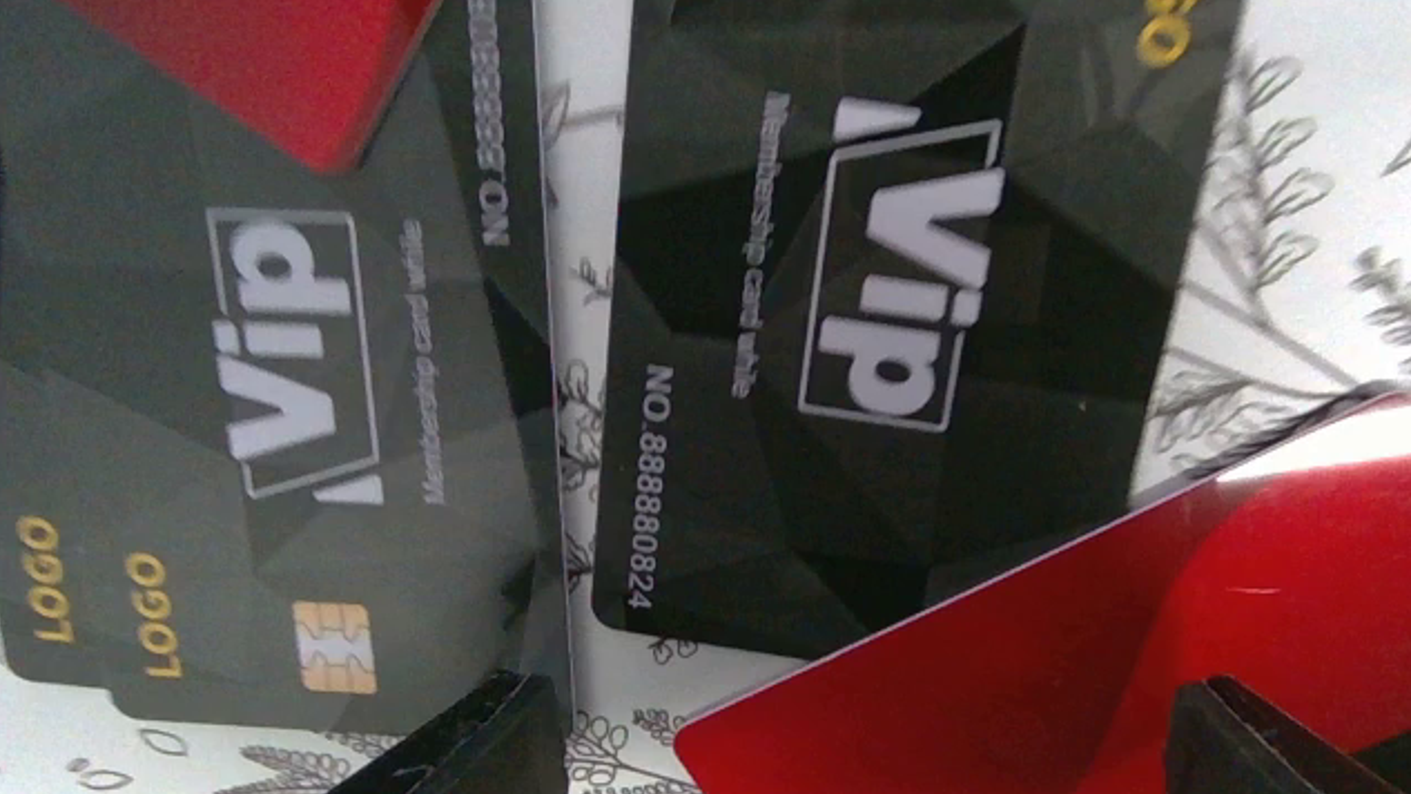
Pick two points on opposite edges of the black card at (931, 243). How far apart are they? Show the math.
Physical span ≈ 5.3 cm
Endpoints: (621, 221), (1181, 262)
Span in pixels = √((1181 − 621)² + (262 − 221)²) = 561 px
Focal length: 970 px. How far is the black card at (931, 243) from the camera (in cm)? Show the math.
Depth = focal length × physical span ÷ span in pixels = 970 × 5.3 ÷ 561 = 9.2 cm
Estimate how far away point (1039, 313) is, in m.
0.092
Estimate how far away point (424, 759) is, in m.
0.073
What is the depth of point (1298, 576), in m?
0.098
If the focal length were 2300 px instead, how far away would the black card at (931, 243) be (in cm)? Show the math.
Depth = focal length × physical span ÷ span in pixels = 2300 × 5.3 ÷ 561 = 21.7 cm
